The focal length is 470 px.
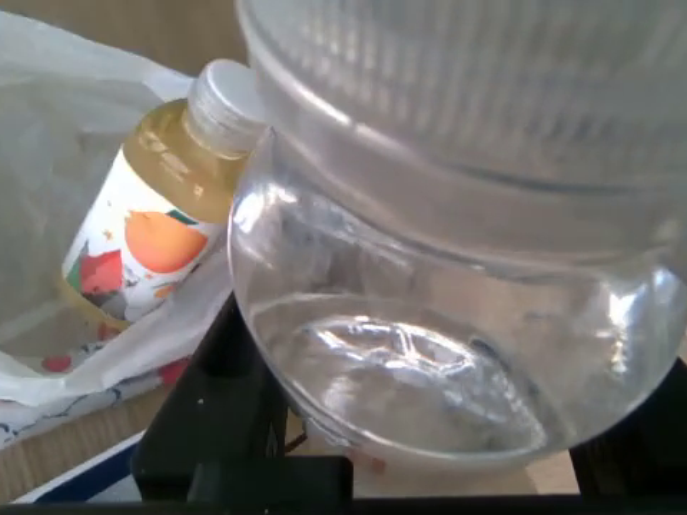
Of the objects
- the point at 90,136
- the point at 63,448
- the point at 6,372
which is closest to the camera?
the point at 6,372

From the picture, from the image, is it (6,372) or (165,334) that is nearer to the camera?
(6,372)

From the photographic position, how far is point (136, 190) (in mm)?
209

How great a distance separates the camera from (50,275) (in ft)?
0.891

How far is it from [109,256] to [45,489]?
10.4 cm

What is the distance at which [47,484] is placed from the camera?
7.95 inches

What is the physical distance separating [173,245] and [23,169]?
13.5cm

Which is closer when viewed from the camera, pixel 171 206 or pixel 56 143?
pixel 171 206

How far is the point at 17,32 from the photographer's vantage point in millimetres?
256

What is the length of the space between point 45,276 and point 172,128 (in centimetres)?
13.5

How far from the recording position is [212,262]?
0.789ft

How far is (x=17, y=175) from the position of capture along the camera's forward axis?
0.282 meters

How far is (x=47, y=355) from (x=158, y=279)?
0.242ft

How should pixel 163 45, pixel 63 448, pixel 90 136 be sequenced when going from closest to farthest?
pixel 63 448 < pixel 90 136 < pixel 163 45

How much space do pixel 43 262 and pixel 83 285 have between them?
0.127 ft

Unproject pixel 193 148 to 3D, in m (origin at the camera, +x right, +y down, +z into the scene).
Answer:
(-0.063, -0.046, 0.199)

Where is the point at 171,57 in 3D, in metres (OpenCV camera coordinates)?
(-0.158, -0.184, 0.432)

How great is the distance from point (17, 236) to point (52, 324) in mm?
57

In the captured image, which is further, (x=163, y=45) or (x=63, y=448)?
(x=163, y=45)

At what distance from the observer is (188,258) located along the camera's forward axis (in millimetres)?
229

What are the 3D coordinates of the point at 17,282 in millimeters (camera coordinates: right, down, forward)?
(-177, 14, 261)

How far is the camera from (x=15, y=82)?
26.7 cm

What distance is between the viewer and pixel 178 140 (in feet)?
0.654
